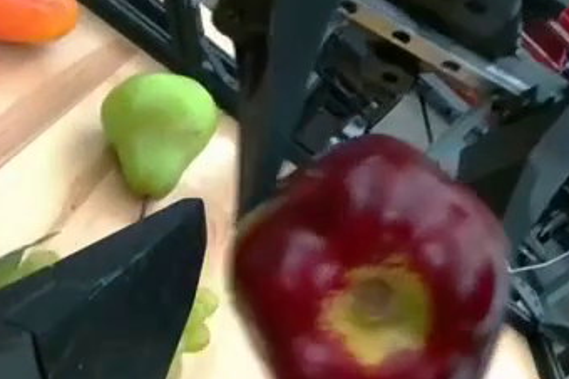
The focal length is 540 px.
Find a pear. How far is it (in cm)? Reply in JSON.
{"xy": [159, 108], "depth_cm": 35.2}
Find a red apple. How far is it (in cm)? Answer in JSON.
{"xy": [370, 284], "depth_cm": 9.9}
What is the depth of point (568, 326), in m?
0.635
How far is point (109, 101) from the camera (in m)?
0.359
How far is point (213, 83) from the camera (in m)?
0.510
